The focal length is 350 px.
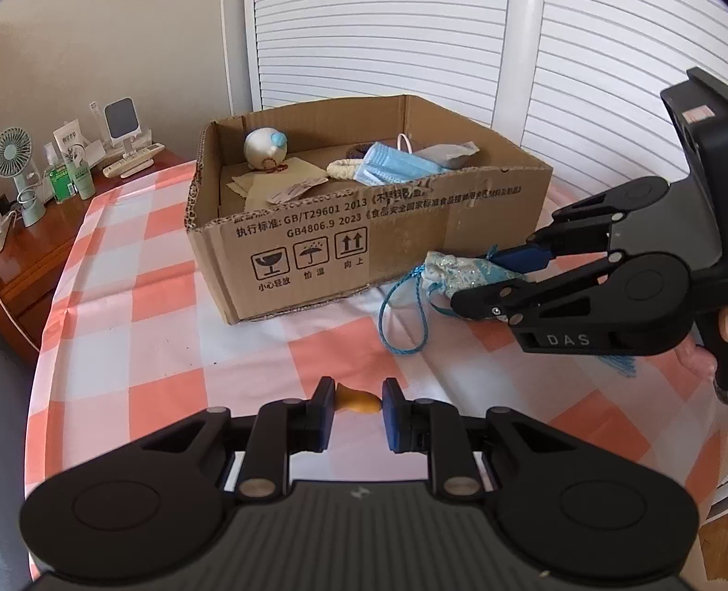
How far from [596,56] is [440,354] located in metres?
0.423

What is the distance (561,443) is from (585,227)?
0.145m

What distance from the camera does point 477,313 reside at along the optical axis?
0.187 metres

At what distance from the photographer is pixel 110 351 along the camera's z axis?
195 millimetres

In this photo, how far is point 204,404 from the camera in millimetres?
176

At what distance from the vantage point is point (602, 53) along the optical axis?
272 millimetres

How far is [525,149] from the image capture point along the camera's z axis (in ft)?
1.432

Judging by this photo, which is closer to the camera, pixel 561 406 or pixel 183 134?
pixel 561 406

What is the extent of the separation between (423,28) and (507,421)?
61.4 cm

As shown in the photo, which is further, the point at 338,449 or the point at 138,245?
the point at 138,245

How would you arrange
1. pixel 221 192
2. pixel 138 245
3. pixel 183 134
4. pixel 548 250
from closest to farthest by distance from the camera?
pixel 548 250, pixel 138 245, pixel 221 192, pixel 183 134

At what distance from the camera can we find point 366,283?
0.759 ft

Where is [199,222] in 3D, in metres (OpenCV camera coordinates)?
(-0.093, -0.042, 0.178)

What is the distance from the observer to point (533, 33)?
0.320 meters

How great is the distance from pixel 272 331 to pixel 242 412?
2.26 inches

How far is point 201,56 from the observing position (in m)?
0.711

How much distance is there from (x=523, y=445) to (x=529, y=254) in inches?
6.08

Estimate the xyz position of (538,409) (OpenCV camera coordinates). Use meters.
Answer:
(0.100, 0.064, 0.173)

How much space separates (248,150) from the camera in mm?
318

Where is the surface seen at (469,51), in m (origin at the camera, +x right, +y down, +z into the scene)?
(0.168, -0.386, 0.431)

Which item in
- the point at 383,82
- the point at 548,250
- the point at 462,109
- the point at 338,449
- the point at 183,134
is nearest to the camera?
the point at 338,449

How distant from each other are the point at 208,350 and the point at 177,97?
887mm

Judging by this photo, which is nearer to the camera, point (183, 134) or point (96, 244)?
point (96, 244)
